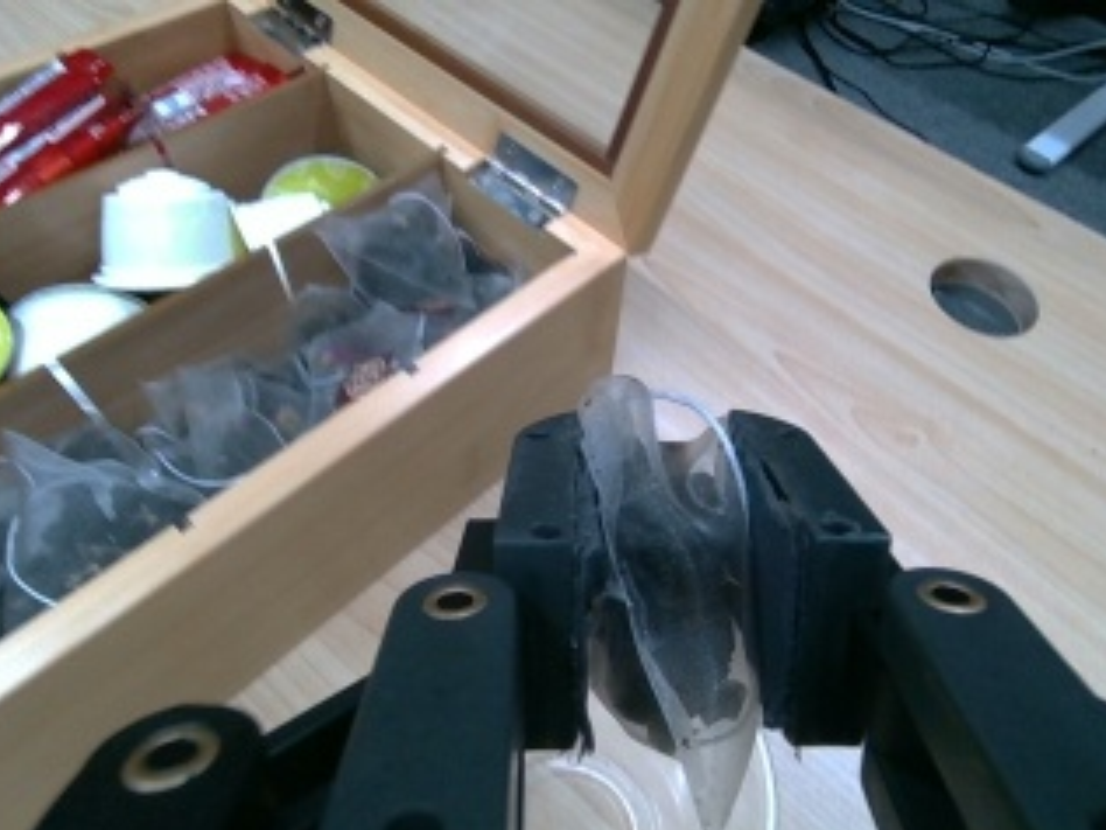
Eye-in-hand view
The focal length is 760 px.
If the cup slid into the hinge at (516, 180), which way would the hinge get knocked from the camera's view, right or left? right
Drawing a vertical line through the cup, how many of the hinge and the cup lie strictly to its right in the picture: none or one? one
